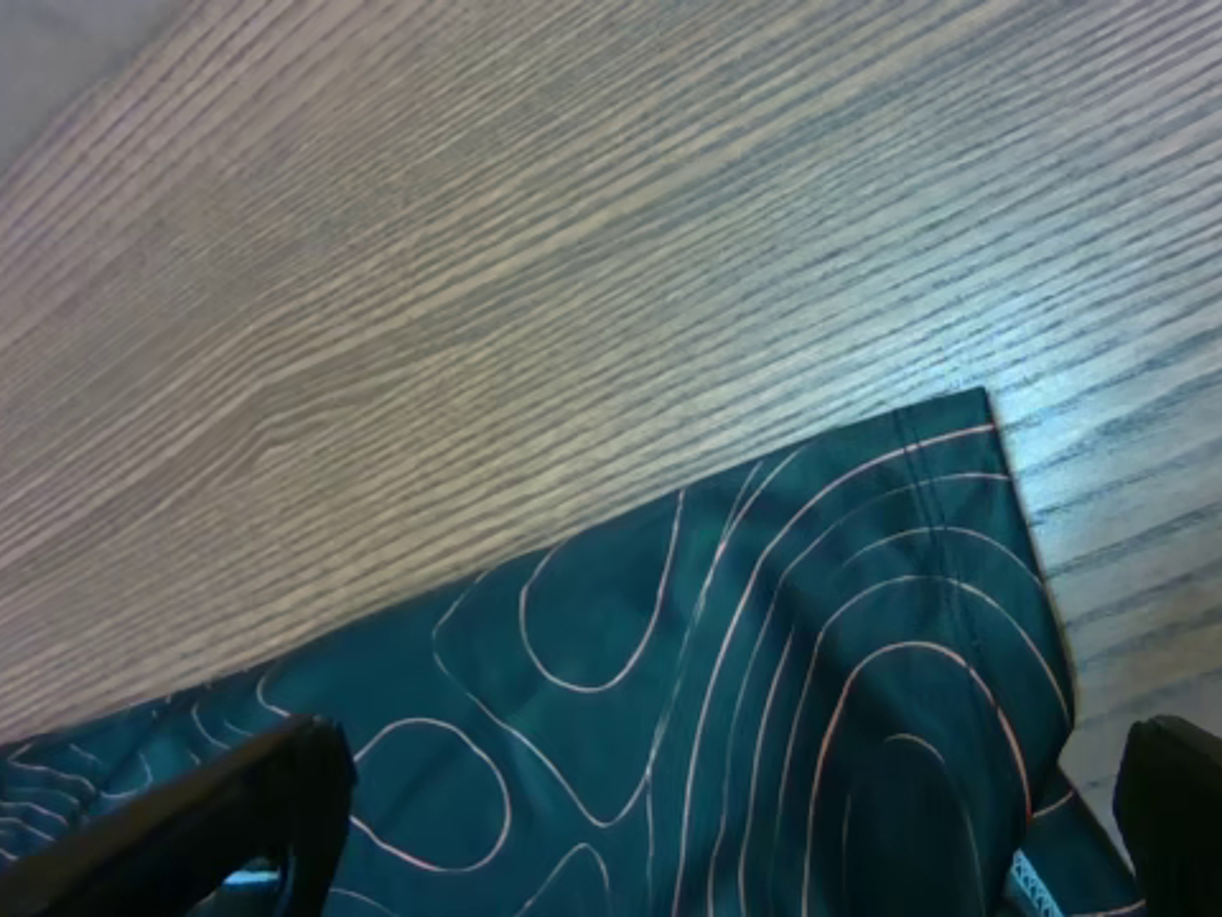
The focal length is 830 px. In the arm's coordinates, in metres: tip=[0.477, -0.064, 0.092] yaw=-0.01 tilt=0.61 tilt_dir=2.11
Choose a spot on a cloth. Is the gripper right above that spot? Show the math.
Cloth: pixel (721, 714)
Spot straight below the gripper: (884, 646)
Gap right in the image ~ -0.040 m
Gap up in the image ~ -0.019 m
Image right, in the arm's axes = (cos(yaw), sin(yaw)) = (cos(-0.01), sin(-0.01)) = (1.000, -0.010)
Image up, in the arm's axes = (-sin(yaw), cos(yaw)) = (0.010, 1.000)
Move = gap right * image right + gap up * image up = -0.040 * (1.000, -0.010) + (-0.019) * (0.010, 1.000) = (-0.040, -0.019) m
New position = tip + move = (0.477, -0.064) + (-0.040, -0.019) = (0.437, -0.083) m
Length of the move = sqrt((-0.040)**2 + (-0.019)**2) = 0.044 m
Lined up (within 0.02 m)? 0.044 >= 0.02, so no
